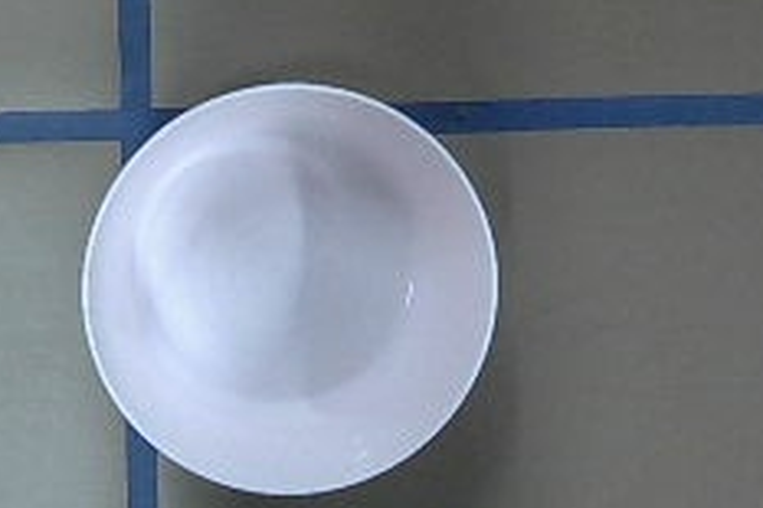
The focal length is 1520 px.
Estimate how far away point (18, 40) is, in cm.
47.1
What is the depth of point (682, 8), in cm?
47.4
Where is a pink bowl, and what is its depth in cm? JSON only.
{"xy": [289, 286], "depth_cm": 47.9}
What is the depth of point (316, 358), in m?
0.481
